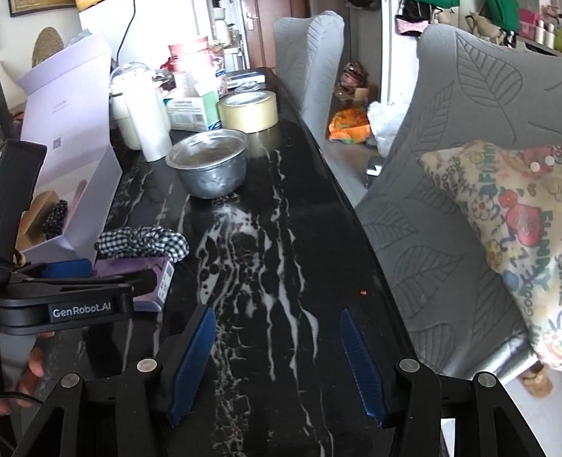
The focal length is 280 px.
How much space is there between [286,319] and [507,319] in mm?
229

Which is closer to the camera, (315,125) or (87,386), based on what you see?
(87,386)

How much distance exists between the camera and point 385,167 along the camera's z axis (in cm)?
46.0

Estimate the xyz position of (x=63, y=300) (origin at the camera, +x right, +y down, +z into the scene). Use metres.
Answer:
(-0.109, 0.035, 0.104)

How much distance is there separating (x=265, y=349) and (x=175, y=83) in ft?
1.66

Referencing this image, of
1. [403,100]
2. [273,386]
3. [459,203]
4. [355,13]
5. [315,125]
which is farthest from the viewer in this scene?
[355,13]

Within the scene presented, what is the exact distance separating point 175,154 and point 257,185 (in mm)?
108

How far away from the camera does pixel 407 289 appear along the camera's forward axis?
354mm

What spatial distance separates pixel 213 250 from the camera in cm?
25.6

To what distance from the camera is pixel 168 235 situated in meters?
0.23

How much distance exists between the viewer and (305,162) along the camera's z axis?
35.9 centimetres

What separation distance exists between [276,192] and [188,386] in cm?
25.9

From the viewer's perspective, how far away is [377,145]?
5.572ft

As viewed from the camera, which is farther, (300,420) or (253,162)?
(253,162)

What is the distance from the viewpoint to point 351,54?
7.368 feet

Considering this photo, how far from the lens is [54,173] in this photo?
351 mm

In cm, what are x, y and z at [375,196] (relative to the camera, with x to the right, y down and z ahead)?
(17.0, -5.7, 47.5)

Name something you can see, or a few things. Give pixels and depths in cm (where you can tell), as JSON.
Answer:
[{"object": "grey leaf-patterned chair", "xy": [441, 106], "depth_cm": 32.4}, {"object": "purple box", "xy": [156, 295], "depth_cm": 20.4}, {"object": "printed cushion", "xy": [546, 244]}]
